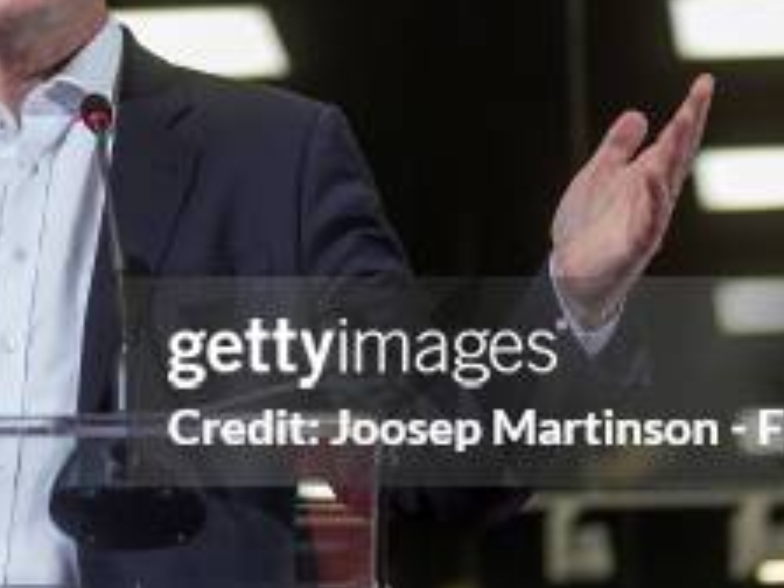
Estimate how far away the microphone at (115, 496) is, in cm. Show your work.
Opposite edges: (112, 102), (109, 551)
Actual size across the line of sight ≈ 32.9 cm
Apparent size = √((112 − 109)² + (551 − 102)²) = 449 px
Focal length ≈ 3510 px
Distance = focal length × actual size / apparent size = 3510 × 32.9 / 449 = 257.2 cm
